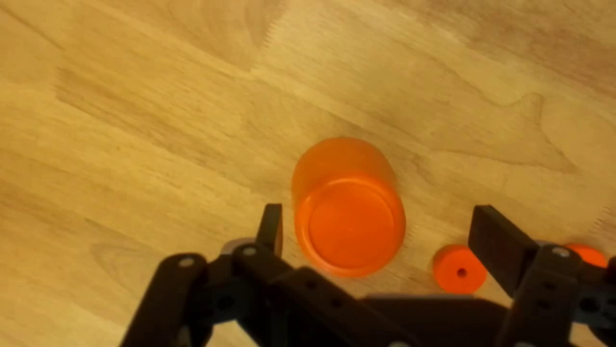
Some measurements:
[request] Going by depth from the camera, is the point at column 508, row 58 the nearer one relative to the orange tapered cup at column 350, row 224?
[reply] No
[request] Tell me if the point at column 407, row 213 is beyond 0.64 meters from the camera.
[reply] No
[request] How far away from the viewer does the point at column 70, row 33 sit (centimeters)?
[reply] 24.9 centimeters
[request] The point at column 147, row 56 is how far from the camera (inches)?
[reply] 9.8 inches
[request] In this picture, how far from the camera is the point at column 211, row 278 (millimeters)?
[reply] 110 millimeters
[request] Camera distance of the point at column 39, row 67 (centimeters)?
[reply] 25.5 centimeters
